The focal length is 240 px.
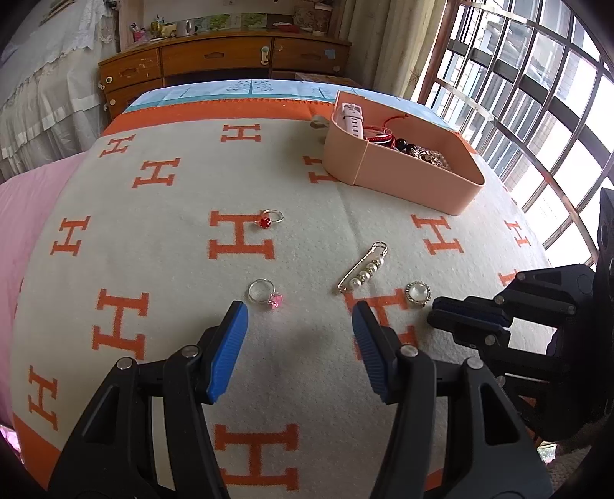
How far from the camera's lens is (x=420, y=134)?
26.4 centimetres

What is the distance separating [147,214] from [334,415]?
0.195m

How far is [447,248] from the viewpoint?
0.184 meters

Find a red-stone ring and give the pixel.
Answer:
(270, 219)

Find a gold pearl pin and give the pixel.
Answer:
(363, 270)

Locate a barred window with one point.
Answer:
(537, 95)

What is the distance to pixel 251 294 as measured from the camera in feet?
0.455

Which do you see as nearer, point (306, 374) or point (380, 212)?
point (306, 374)

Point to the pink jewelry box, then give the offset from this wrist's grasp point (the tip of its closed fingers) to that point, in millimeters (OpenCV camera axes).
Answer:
[414,180], offset (103, -91, 60)

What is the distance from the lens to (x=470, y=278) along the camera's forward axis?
0.168m

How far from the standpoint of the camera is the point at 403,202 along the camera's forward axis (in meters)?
0.210

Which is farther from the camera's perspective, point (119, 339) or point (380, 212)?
point (380, 212)

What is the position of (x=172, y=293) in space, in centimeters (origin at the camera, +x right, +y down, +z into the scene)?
(-8.1, 3.3, 13.1)

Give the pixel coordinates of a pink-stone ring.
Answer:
(265, 293)

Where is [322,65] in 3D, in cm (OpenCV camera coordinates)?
(10.1, -80.3, 84.7)

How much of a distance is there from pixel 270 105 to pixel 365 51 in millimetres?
778

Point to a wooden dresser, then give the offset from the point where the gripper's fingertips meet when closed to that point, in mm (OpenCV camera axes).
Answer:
(230, 57), offset (-300, -828, 622)

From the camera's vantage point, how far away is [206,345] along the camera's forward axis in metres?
0.082

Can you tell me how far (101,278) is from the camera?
125 millimetres

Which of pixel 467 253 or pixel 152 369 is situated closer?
pixel 152 369

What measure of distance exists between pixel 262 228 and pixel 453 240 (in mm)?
175

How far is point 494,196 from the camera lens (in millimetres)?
263

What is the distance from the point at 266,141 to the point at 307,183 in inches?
3.14
